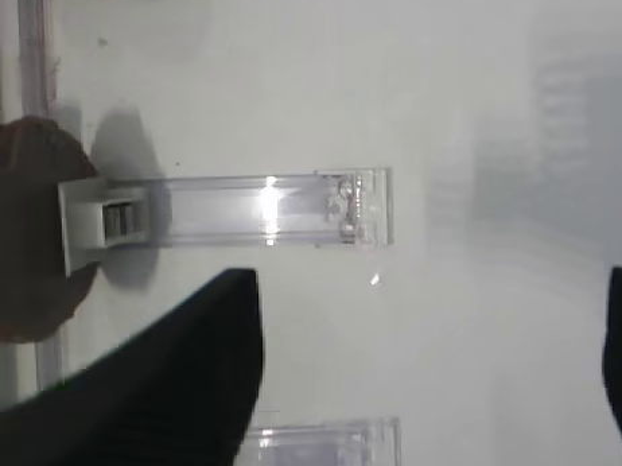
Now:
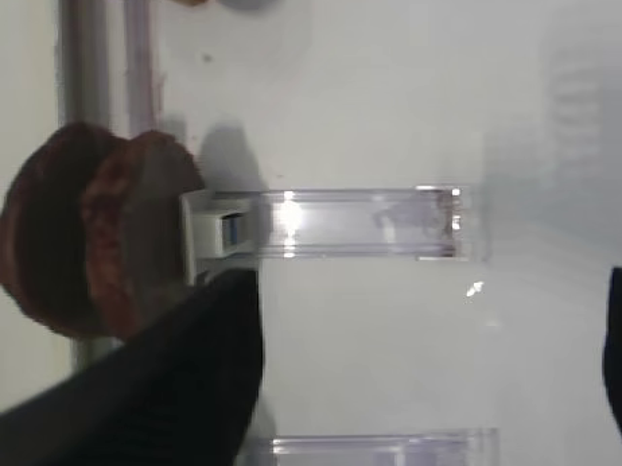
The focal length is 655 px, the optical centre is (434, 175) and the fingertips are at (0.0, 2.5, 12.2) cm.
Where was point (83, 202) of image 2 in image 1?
out of view
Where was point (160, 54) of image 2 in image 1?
[55, 38]
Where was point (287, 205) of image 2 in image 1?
[185, 193]
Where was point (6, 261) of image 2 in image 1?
out of view
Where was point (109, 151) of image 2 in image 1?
out of view
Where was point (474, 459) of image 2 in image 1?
[375, 449]
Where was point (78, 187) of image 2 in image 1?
out of view
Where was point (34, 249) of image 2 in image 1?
out of view
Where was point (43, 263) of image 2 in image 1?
out of view
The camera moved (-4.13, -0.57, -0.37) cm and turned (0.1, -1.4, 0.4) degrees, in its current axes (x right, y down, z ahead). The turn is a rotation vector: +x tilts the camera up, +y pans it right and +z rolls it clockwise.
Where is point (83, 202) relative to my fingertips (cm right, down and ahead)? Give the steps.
Same point in image 1: out of view, so can't triangulate
Depth ≈ 24.1 cm
Right of the camera = (x - centre x) · depth / focal length = (83 - 434) · 24.1 / 655 = -12.9 cm
Down from the camera = (y - centre y) · depth / focal length = (202 - 175) · 24.1 / 655 = 1.0 cm
From the fingertips = (right, down, depth) - fingertips = (-12.9, 1.0, 24.1) - (0.0, 2.5, 12.2) = (-12.9, -1.5, 11.9) cm
Is that point where the fingertips would close? no
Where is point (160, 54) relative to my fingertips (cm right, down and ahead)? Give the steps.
Same point in image 1: (55, 38)
Lens distortion: small
With the camera's turn undone = (55, 38) rotated by (-0.1, 1.4, -0.4) degrees = (75, 44)
Parallax in x = 75 - 160 = -85 px
Pixels from centre = 75 - 434 = -359 px
Depth = (focal length · move right - pixels from centre · move ahead) / parallax = (655 · (-4.13) - (-359) · (-0.37)) / (-85) = (-2705.15 - 132.83) / (-85) = -2837.98 / (-85) = 33.4 cm
Right of the camera ≈ -13.8 cm
Down from the camera ≈ -6.1 cm
From the fingertips = (right, down, depth) - fingertips = (-13.8, -6.1, 33.4) - (0.0, 2.5, 12.2) = (-13.8, -8.6, 21.2) cm
Is that point where the fingertips would close? no
